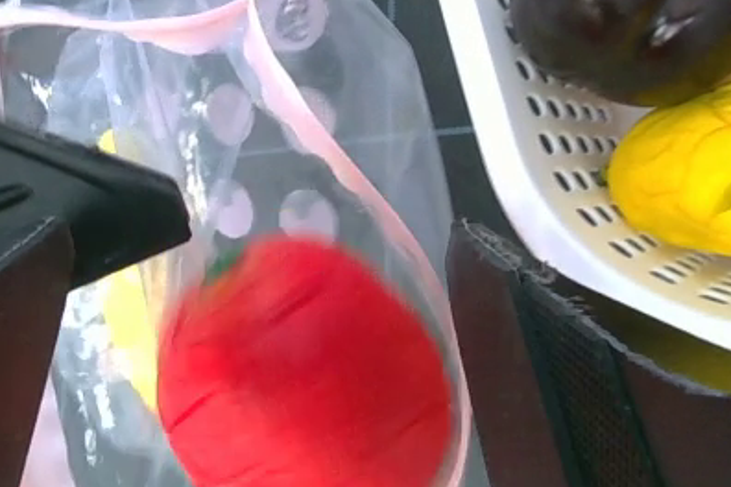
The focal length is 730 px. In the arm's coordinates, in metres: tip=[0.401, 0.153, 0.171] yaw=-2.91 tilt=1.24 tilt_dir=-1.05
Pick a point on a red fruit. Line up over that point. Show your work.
Red fruit: pixel (309, 410)
Spot straight below the gripper: (329, 252)
Offset right in the image ≈ -0.003 m
Offset up in the image ≈ -0.035 m
Image right, in the arm's axes = (cos(yaw), sin(yaw)) = (cos(-2.91), sin(-2.91)) = (-0.973, -0.230)
Image up, in the arm's axes = (-sin(yaw), cos(yaw)) = (0.230, -0.973)
Move = offset right · image right + offset up · image up = -0.003 · (-0.973, -0.230) + (-0.035) · (0.230, -0.973) = (-0.005, 0.035) m
Target = tip + move = (0.401, 0.153) + (-0.005, 0.035) = (0.396, 0.188) m
Distance to move = √((-0.005)² + 0.035²) = 0.035 m
Lined up before moving (within 0.02 m)? 0.035 ≥ 0.02, so no
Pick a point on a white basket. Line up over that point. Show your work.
White basket: pixel (547, 133)
Spot straight below the gripper: (329, 252)
Offset right in the image ≈ 0.034 m
Offset up in the image ≈ 0.036 m
Image right, in the arm's axes = (cos(yaw), sin(yaw)) = (cos(-2.91), sin(-2.91)) = (-0.973, -0.230)
Image up, in the arm's axes = (-sin(yaw), cos(yaw)) = (0.230, -0.973)
Move = offset right · image right + offset up · image up = 0.034 · (-0.973, -0.230) + 0.036 · (0.230, -0.973) = (-0.025, -0.043) m
Target = tip + move = (0.401, 0.153) + (-0.025, -0.043) = (0.376, 0.110) m
Distance to move = √((-0.025)² + (-0.043)²) = 0.050 m
Lined up before moving (within 0.02 m)? 0.050 ≥ 0.02, so no
